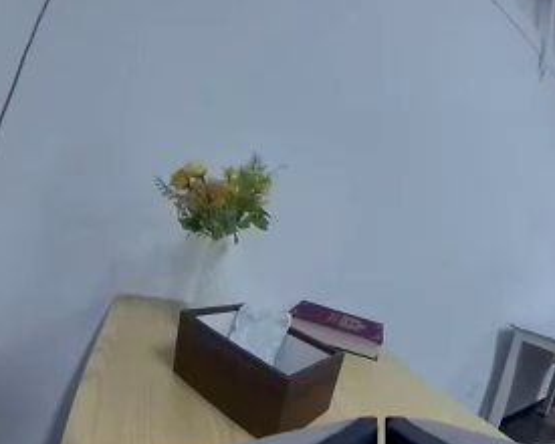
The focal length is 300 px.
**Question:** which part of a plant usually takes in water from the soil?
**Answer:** the roots

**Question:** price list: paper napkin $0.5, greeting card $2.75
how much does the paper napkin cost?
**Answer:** the paper napkin costs $0.5.

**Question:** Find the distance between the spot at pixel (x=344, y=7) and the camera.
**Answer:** 80.6 centimeters

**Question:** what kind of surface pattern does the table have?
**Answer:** light wood grain

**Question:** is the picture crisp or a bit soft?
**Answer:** a bit soft and blurry

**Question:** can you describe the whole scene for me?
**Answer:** a light wooden table stands against a plain pale wall. on it are a dark brown open box with something white inside, a white vase of yellow and orange flowers with green leaves, and what looks like a couple of books, the top one with a purple spine. part of a white piece of furniture shows at the right edge, and dark gripper tips poke in at the bottom.

